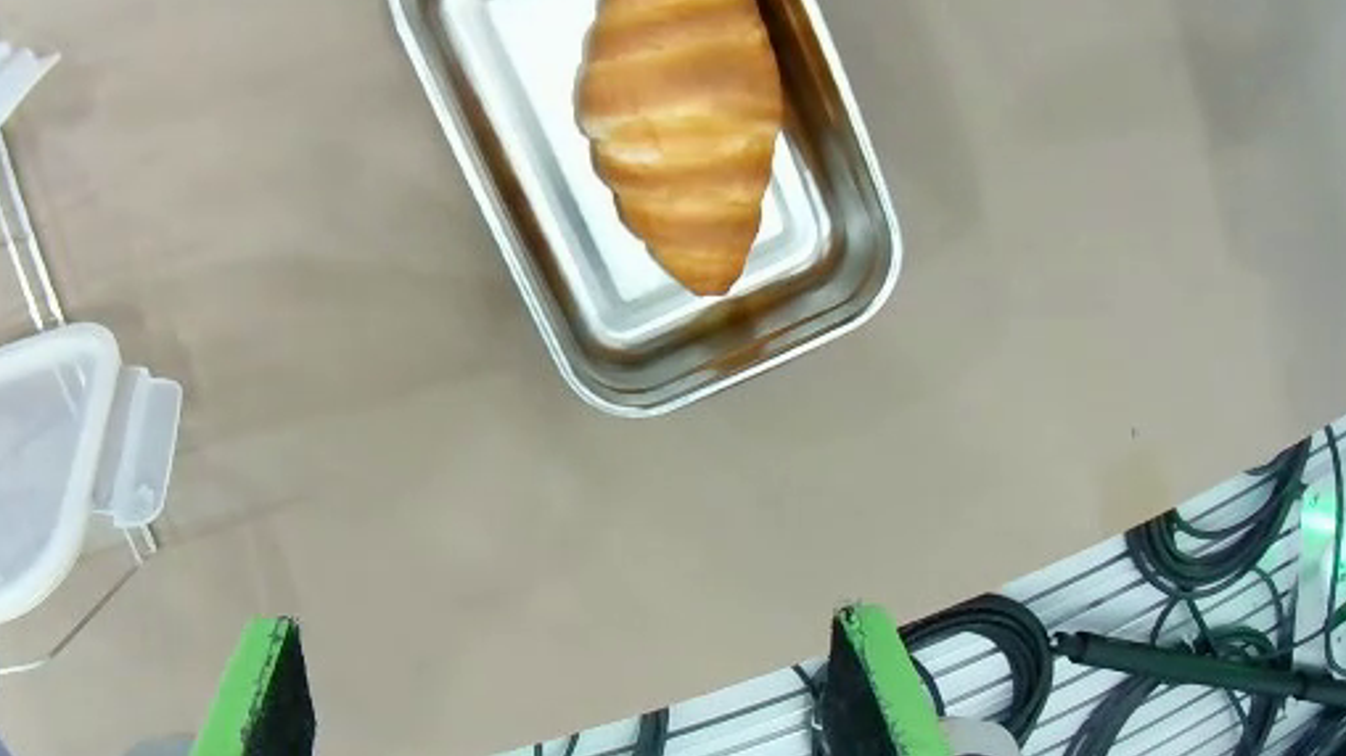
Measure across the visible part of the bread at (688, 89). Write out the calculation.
Actual size: about 6.9 cm
Edges: (583, 68), (780, 109)
Size in pixels = sqrt((780 - 583)^2 + (109 - 68)^2) = 201 px
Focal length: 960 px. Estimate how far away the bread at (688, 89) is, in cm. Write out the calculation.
Depth = focal length * actual size / size in pixels = 960 * 6.9 / 201 = 33.0 cm
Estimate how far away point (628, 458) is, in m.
0.392
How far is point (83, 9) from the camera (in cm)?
34.0
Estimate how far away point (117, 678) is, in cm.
42.6
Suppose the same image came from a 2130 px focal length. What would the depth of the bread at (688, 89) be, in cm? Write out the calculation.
Depth = focal length * actual size / size in pixels = 2130 * 6.9 / 201 = 73.1 cm
